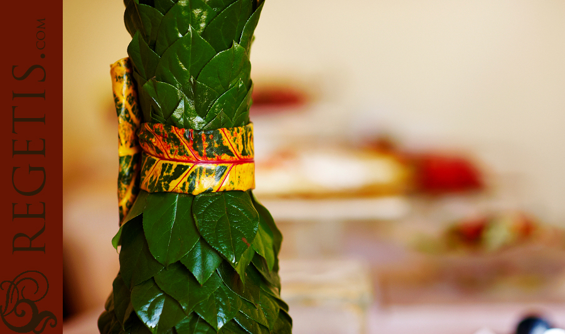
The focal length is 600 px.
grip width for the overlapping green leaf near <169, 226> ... 1.5 in
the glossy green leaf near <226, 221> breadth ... 2.0 in
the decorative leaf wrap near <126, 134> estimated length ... 5.3 in
